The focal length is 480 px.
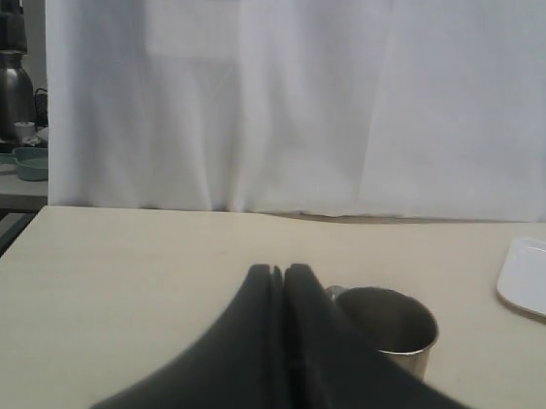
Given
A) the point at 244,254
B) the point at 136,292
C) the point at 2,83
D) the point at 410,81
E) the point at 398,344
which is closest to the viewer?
the point at 398,344

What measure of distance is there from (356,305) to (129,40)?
43.6 centimetres

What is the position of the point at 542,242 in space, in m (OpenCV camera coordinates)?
(0.375, 0.053, 0.663)

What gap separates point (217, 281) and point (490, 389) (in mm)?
285

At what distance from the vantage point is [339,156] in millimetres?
673

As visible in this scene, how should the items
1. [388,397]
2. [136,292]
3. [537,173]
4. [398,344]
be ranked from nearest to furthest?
[388,397], [398,344], [136,292], [537,173]

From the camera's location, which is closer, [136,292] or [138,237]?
[136,292]

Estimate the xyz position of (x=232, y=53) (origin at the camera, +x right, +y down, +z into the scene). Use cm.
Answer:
(-5.2, -19.4, 61.3)

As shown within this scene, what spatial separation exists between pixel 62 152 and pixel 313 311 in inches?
24.98

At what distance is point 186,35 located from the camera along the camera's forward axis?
602mm

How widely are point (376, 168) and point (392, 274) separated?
17.6cm

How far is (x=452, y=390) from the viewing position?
409 millimetres

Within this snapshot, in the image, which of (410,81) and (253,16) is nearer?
(253,16)

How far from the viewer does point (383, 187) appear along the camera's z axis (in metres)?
0.698

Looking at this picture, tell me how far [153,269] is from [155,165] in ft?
0.578

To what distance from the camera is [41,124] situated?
3.301ft

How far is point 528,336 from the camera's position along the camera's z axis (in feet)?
1.590

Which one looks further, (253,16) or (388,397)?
(253,16)

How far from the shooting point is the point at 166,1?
587 mm

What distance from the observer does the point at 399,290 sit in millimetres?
545

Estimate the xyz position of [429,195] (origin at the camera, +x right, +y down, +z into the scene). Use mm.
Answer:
(234, -14, 711)

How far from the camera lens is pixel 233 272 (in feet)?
1.813

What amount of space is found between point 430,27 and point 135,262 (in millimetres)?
477
